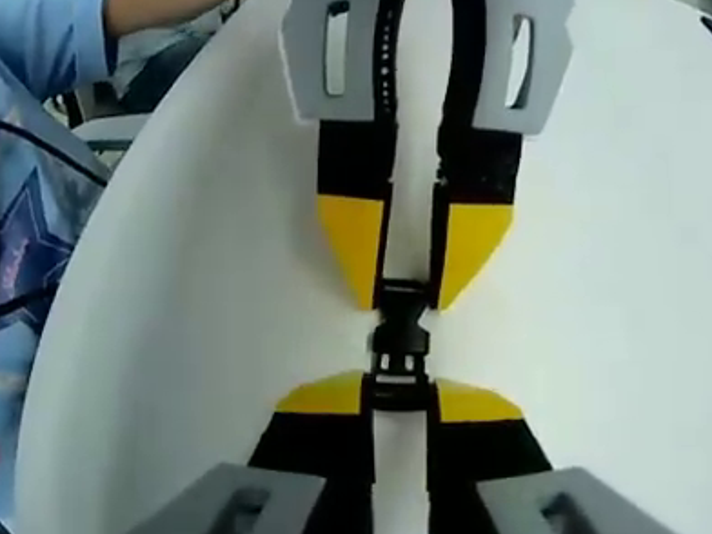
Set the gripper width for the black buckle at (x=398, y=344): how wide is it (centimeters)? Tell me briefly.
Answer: Maybe 2.2 centimetres.
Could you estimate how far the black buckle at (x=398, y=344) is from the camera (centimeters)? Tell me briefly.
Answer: The depth is 13.7 centimetres.
